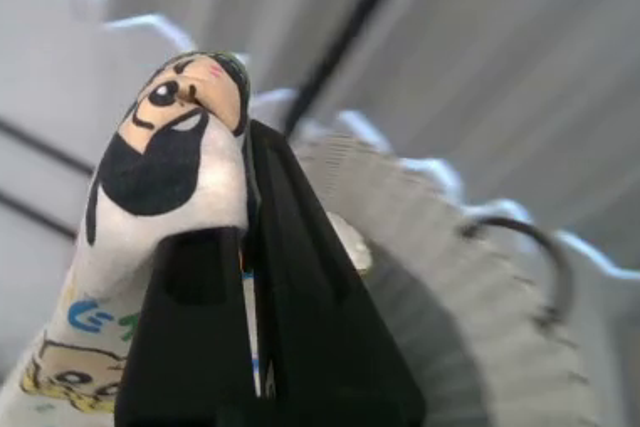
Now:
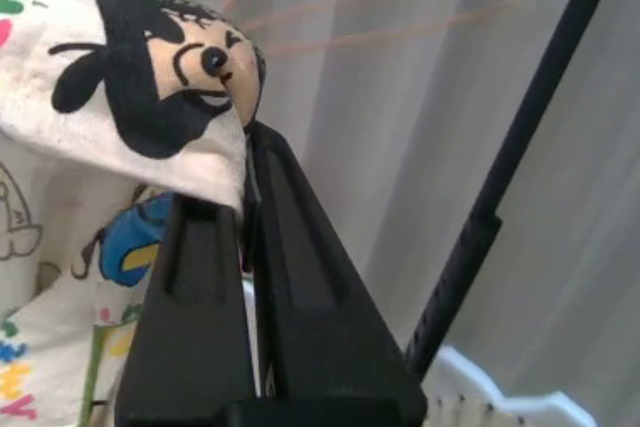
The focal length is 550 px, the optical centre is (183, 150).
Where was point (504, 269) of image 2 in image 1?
[422, 38]
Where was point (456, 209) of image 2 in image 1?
out of view
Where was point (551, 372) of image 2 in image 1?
[435, 140]
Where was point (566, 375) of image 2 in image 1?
[447, 144]
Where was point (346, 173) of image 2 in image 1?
out of view
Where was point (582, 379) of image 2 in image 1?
[459, 148]
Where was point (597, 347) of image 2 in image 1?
[481, 121]
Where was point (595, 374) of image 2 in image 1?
[471, 144]
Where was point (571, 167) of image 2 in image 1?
out of view
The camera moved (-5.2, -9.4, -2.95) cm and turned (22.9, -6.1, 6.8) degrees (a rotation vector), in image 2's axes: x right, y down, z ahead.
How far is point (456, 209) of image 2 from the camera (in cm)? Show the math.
Same point in image 1: out of view, so can't triangulate
Depth: about 110.7 cm
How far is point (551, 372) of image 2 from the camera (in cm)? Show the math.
Same point in image 1: (435, 140)
Lens distortion: too large to triangulate
Depth: about 118.2 cm
